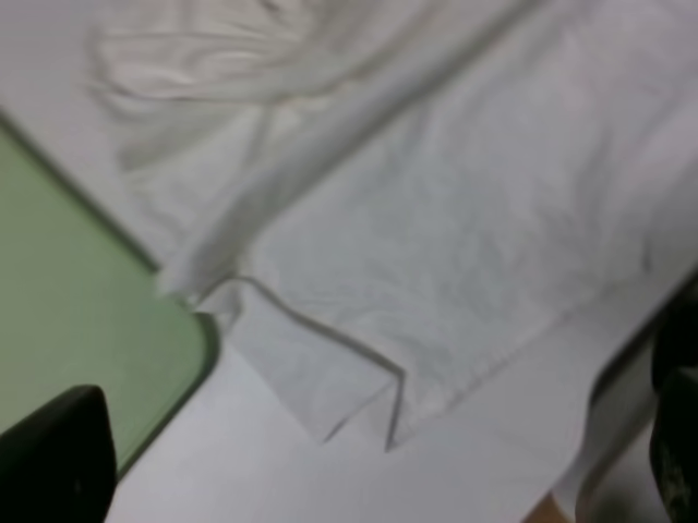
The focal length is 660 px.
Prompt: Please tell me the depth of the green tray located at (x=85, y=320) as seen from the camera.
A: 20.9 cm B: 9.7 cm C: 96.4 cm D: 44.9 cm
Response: D

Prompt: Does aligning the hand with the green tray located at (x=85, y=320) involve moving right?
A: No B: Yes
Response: A

